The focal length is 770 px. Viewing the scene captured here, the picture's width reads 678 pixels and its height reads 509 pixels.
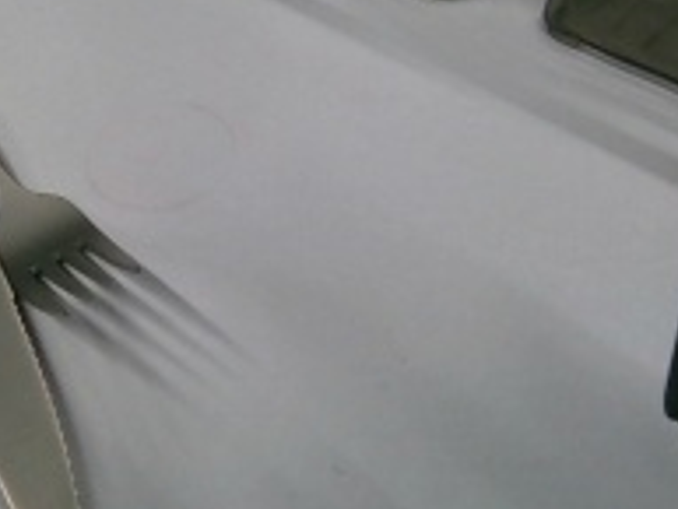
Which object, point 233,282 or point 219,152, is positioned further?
point 219,152

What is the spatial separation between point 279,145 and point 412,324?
0.200ft

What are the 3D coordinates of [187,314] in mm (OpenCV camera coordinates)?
(-33, 13, 164)

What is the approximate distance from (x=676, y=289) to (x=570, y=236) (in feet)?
0.076

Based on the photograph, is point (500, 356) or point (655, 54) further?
point (655, 54)

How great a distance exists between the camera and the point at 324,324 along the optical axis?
0.537 ft

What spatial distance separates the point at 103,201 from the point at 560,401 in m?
0.111

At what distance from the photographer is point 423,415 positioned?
152 mm

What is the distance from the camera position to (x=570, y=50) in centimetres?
21.9

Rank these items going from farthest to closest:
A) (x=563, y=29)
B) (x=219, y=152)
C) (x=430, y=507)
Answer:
1. (x=563, y=29)
2. (x=219, y=152)
3. (x=430, y=507)

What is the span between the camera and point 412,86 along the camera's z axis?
8.25 inches

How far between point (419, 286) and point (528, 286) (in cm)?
2.3

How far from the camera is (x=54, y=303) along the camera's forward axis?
0.539 feet

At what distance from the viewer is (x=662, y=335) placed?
0.539 ft

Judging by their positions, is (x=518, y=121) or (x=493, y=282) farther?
(x=518, y=121)

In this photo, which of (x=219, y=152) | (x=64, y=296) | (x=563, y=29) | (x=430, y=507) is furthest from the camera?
(x=563, y=29)

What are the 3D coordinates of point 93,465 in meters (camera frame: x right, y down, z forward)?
(-0.047, 0.040, 0.143)

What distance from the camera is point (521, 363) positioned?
0.523ft

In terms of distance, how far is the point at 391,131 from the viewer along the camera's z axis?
0.199 m

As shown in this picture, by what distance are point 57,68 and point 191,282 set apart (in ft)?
0.297

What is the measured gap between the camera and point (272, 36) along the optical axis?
0.223 meters

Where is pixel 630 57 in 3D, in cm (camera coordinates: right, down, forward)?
(7.6, -5.3, 21.3)
